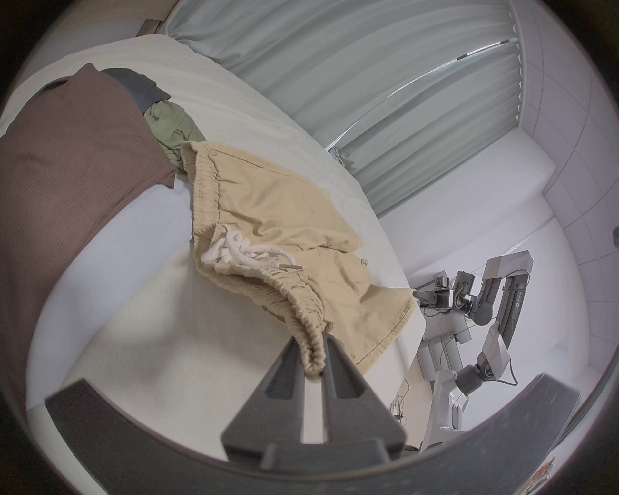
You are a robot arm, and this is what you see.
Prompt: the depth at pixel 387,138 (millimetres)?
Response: 1213

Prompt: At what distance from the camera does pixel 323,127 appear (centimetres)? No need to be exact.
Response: 110

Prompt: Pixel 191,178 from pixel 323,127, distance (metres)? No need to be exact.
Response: 1.27

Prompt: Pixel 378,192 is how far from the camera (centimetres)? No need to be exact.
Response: 183

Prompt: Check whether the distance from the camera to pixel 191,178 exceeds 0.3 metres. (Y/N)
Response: N.

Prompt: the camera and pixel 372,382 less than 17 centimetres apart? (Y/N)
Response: N.

